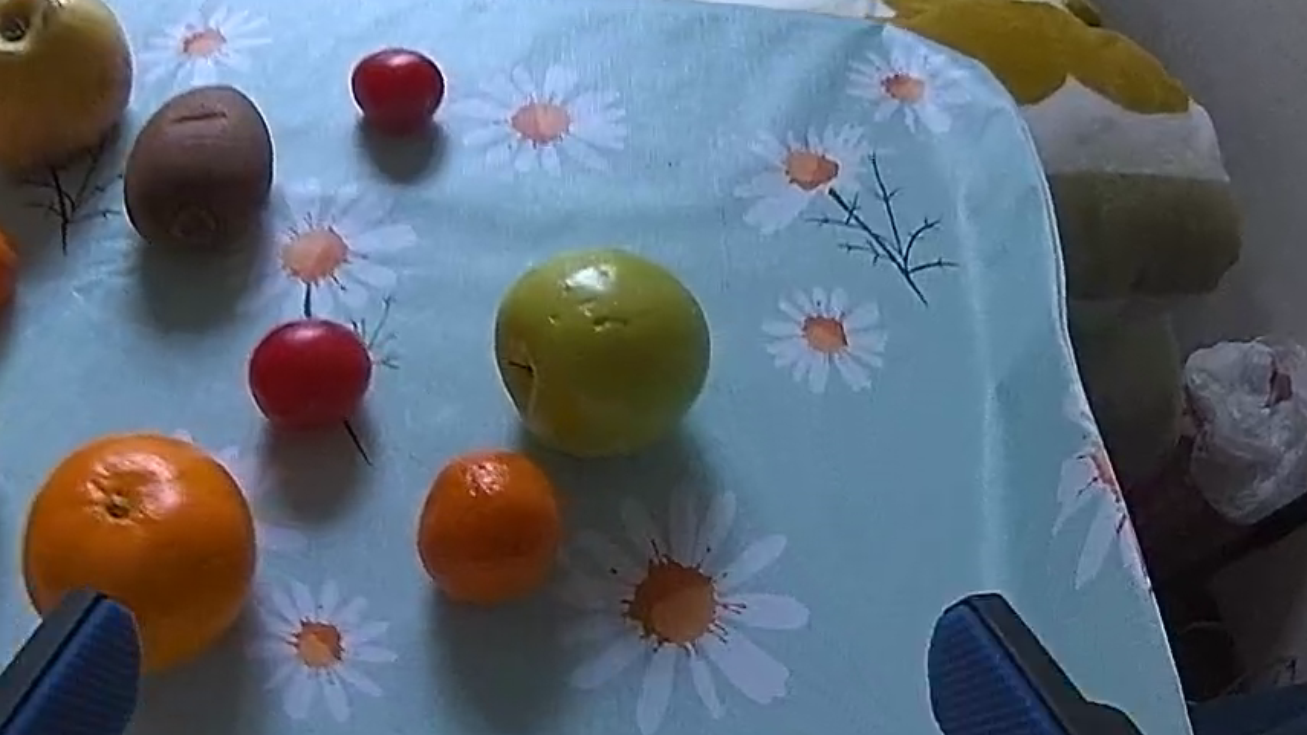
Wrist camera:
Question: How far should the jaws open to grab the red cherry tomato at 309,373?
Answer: 3.3 centimeters

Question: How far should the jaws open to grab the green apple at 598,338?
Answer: 5.3 centimeters

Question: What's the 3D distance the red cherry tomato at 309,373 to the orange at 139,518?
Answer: 6.5 centimeters

